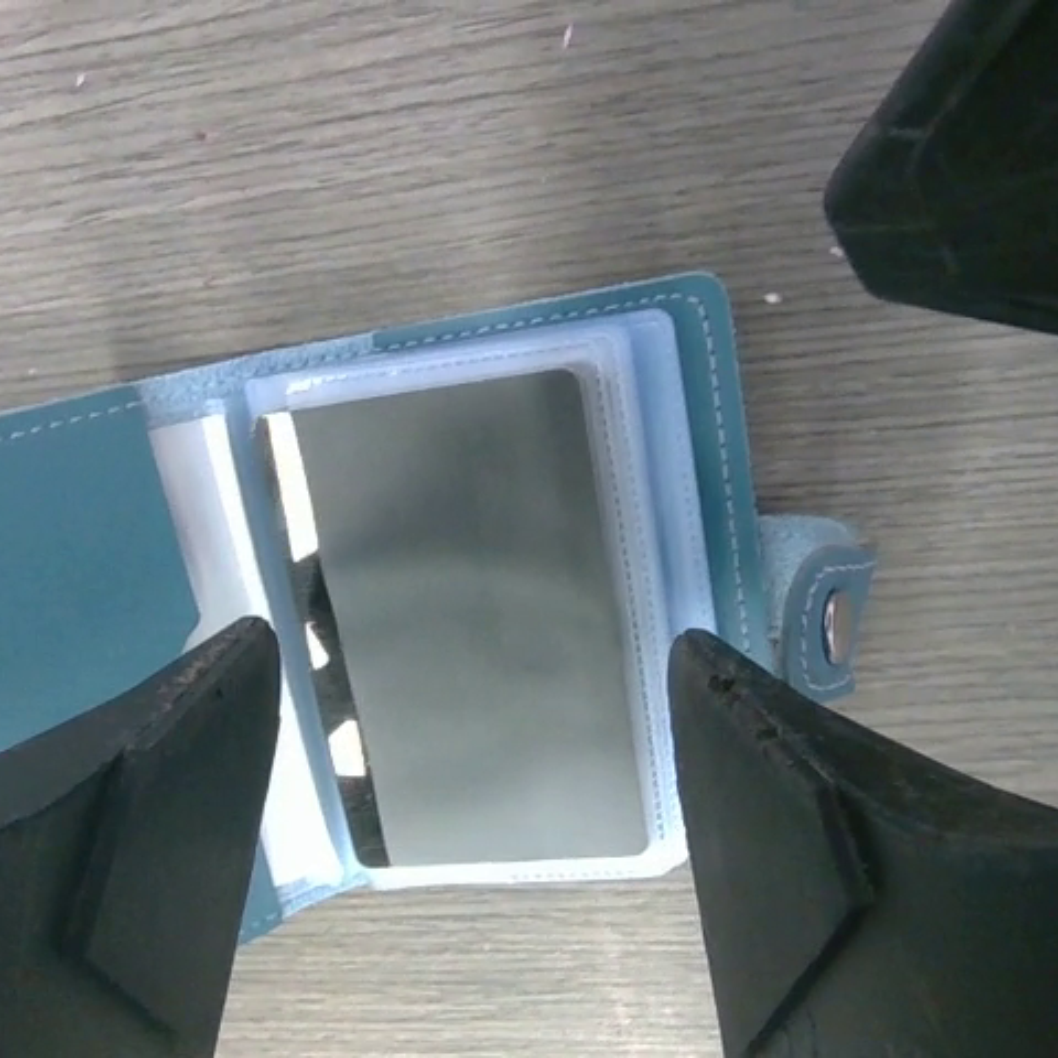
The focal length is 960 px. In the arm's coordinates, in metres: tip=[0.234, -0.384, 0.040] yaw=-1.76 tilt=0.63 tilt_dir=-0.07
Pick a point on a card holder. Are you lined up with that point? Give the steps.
Card holder: at (448, 494)
Spot straight below the gripper: (474, 631)
Error right in the picture ≈ -0.005 m
Error up in the picture ≈ 0.024 m
Picture right, in the arm's axes = (cos(yaw), sin(yaw)) = (cos(-1.76), sin(-1.76)) = (-0.188, -0.982)
Picture up, in the arm's axes = (-sin(yaw), cos(yaw)) = (0.982, -0.188)
Move = error right × picture right + error up × picture up = -0.005 × (-0.188, -0.982) + 0.024 × (0.982, -0.188) = (0.025, 0.000) m
Goal = tip + move = (0.234, -0.384) + (0.025, 0.000) = (0.259, -0.384) m
Length of the move = √(0.025² + 0.000²) = 0.025 m
Lined up (within 0.02 m)? 0.025 ≥ 0.02, so no
